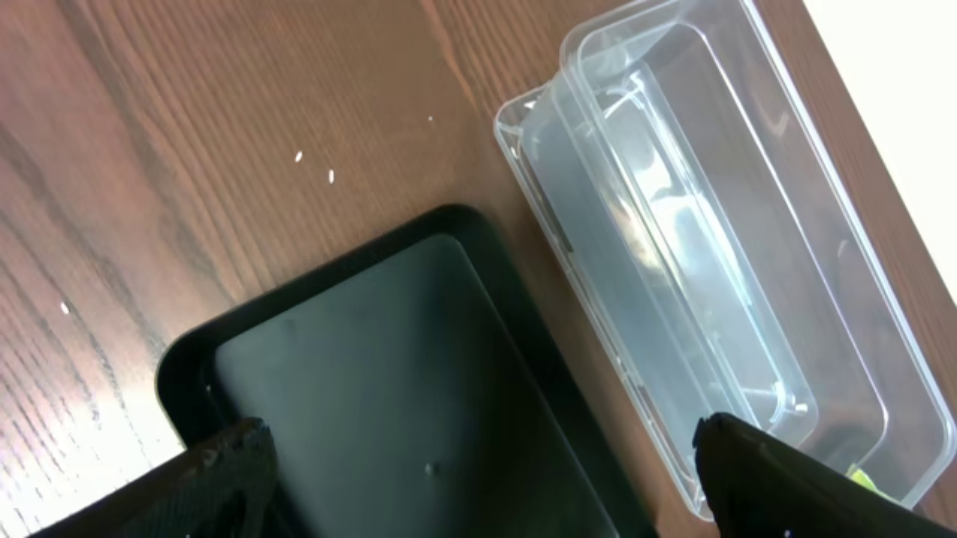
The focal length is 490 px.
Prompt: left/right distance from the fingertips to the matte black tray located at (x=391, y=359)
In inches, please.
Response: left: 2.1 inches

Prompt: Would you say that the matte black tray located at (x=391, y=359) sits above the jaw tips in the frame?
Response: yes

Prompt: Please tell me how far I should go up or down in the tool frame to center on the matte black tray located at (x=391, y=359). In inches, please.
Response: down: 4.1 inches

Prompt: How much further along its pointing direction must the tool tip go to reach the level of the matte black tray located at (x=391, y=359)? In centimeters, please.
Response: ~16.8 centimeters

